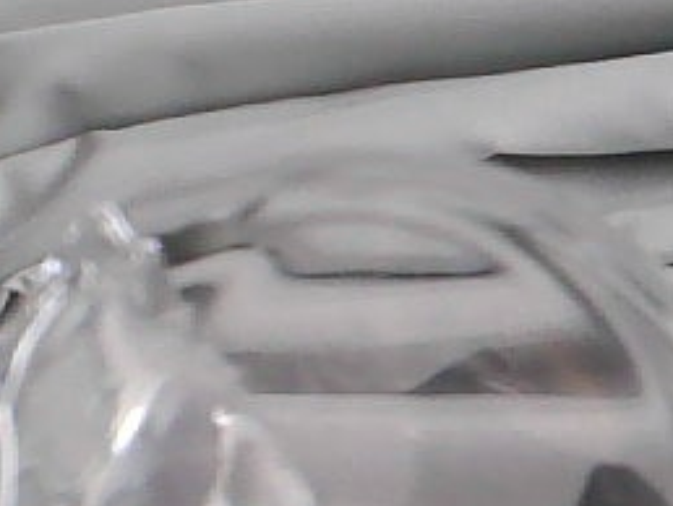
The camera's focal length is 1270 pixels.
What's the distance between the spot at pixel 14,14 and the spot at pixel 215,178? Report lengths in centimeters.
Roughly 16 centimeters in a straight line.
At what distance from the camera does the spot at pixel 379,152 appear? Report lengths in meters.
0.56 meters.
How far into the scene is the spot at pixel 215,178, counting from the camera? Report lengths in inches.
The camera is 22 inches from the spot at pixel 215,178.
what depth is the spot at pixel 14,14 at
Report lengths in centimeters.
The depth is 64 centimeters.
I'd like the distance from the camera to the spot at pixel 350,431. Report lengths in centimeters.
Maybe 11 centimeters.
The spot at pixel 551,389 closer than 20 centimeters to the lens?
Yes
